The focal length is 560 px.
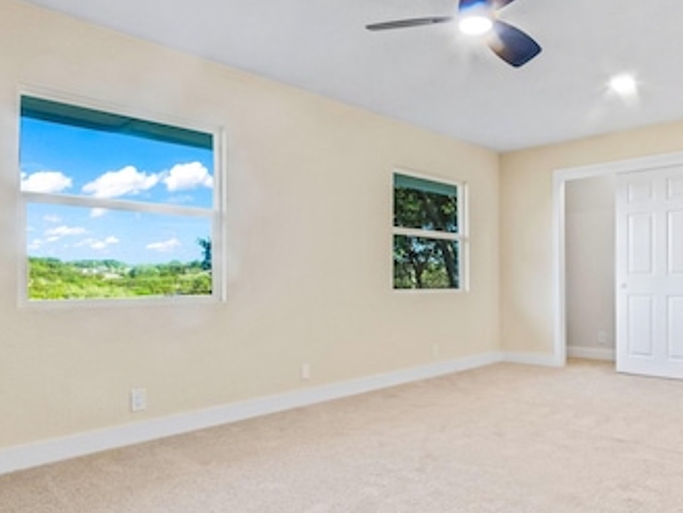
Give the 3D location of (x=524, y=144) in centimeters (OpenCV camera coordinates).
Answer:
(205, -123, 623)

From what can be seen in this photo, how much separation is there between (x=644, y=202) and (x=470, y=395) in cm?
280

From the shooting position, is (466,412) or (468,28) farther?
(466,412)

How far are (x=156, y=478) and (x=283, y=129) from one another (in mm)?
2716

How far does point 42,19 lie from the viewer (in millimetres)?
3352

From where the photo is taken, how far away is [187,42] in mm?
3751

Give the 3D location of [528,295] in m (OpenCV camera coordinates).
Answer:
(2.19, 0.47, 6.36)

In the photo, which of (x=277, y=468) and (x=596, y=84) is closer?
(x=277, y=468)

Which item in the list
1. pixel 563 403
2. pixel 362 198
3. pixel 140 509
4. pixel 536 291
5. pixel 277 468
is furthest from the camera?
pixel 536 291

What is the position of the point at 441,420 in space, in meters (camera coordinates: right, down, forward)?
(0.71, 1.17, 3.84)

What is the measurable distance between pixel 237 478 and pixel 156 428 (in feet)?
3.35

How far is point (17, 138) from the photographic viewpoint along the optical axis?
3206mm

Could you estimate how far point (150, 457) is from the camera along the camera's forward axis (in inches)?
125

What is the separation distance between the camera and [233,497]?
2.55 m

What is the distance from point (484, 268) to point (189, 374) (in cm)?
378

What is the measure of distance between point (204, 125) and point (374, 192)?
1.75 m

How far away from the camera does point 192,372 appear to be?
380 centimetres

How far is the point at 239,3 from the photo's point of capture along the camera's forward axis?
321 centimetres

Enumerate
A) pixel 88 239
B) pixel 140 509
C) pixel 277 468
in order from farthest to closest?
pixel 88 239, pixel 277 468, pixel 140 509

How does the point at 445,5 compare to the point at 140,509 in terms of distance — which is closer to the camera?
the point at 140,509

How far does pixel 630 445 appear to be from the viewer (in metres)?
3.15

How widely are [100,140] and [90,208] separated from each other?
1.44 feet

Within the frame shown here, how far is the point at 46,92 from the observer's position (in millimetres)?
3351
